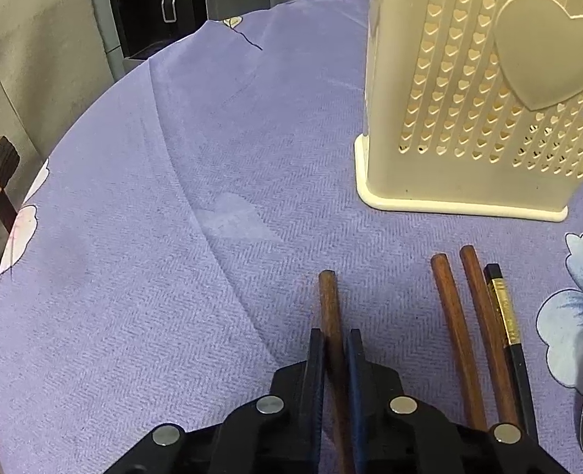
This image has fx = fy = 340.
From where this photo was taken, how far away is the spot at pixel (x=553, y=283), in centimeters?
13.1 cm
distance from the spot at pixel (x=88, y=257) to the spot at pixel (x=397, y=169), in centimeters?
16.5 cm
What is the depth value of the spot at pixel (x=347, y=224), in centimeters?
16.1 cm
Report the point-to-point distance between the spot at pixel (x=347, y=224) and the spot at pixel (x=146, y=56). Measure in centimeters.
85.0 cm
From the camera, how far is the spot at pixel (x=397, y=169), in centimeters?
14.8 cm
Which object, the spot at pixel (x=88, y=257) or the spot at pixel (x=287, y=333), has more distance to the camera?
the spot at pixel (x=88, y=257)
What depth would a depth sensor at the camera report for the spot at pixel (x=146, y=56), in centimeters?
73.8 cm
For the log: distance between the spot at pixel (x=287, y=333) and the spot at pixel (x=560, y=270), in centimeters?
14.3 cm
